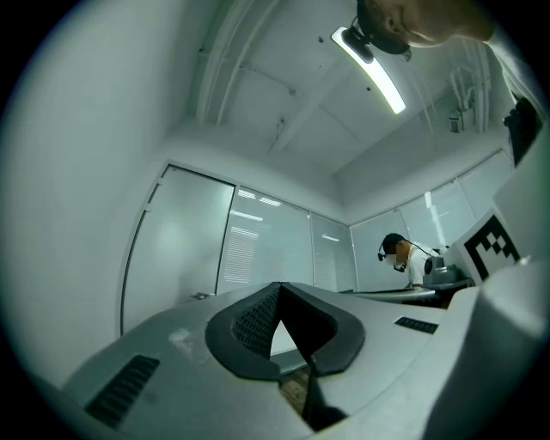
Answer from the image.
So how far away from us is pixel <170, 162> in this picture in meters? Answer: 1.21 meters
So how far away from us is the door at <176, 250> in this picture in meters? Answer: 1.08 meters
So how far away from us is pixel <208, 278> in this picture in meters? Answer: 1.17 meters
So how far away from us is pixel <235, 174> in this picture in meters? Answer: 1.70 meters
So how far away from us is pixel <172, 238> in this picture in meters? Answer: 1.08 meters
So how far away from us is pixel <385, 143> in this picture in meters? Answer: 2.06 meters
I need to know: is pixel <222, 205> nearer the camera than pixel <281, 214> is? Answer: yep
